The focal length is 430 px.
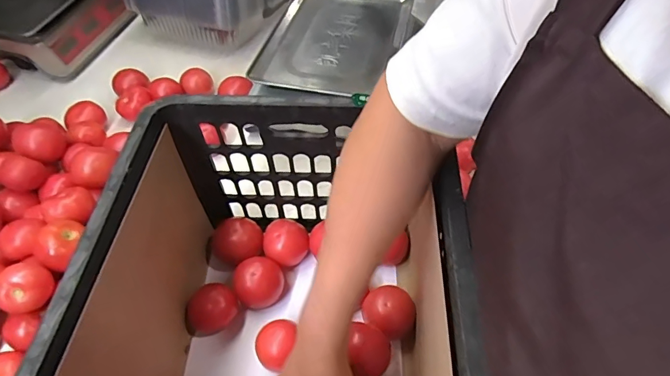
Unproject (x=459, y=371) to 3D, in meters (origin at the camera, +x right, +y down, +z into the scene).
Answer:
(0.092, 0.136, 0.320)

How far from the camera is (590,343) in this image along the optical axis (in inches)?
7.63

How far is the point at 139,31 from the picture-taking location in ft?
3.197

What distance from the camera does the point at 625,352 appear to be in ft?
0.577

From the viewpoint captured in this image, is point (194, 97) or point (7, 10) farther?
point (7, 10)

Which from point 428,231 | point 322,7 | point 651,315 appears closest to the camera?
point 651,315

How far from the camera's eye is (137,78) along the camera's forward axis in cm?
85.1

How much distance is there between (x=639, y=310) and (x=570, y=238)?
4.3cm

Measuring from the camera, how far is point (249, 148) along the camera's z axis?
551 mm

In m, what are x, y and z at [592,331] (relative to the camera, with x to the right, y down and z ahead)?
(0.115, 0.064, 0.192)

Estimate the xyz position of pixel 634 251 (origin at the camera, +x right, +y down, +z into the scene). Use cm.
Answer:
(12.0, 2.6, 17.3)

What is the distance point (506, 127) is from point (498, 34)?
6.4cm

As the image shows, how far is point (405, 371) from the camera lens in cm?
53.5

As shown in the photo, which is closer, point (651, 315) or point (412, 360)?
point (651, 315)

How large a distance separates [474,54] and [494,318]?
178 mm

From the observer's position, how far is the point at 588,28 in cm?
20.6

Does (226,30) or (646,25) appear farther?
(226,30)

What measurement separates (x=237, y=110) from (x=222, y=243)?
212mm

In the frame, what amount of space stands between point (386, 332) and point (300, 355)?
0.160m

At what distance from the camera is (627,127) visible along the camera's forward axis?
0.177 m

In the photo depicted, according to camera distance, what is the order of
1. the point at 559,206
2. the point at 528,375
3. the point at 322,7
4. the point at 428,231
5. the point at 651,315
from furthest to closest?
the point at 322,7, the point at 428,231, the point at 528,375, the point at 559,206, the point at 651,315

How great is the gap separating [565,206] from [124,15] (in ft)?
3.504

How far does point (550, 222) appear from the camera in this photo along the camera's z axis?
219 mm
